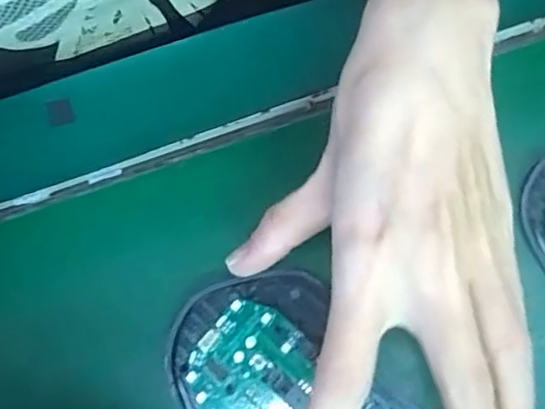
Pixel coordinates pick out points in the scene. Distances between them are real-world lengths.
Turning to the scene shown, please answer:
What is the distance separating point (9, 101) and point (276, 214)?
16.8 centimetres

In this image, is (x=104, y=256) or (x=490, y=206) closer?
(x=490, y=206)

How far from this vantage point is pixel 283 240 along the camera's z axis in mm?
223

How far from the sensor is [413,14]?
18.1cm

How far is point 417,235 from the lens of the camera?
182 millimetres

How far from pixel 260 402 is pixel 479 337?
92mm

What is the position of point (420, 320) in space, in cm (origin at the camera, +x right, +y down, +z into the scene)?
(5.0, 3.8, 19.3)

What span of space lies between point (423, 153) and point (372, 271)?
1.62 inches

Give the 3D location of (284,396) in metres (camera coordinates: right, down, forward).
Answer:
(0.007, 0.072, 0.237)

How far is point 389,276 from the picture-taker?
18.4 cm

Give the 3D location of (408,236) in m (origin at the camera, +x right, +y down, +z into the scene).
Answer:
(0.044, 0.010, 0.182)

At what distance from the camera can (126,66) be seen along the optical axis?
31.8cm

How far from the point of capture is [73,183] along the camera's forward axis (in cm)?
28.4

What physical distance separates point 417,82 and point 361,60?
2.2 cm

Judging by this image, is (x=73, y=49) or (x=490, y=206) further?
(x=73, y=49)

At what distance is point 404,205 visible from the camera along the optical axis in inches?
7.18

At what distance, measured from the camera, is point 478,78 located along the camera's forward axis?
185 millimetres

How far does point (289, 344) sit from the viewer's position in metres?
0.240

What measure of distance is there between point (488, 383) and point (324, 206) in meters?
0.080

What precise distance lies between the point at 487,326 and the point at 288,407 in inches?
3.41
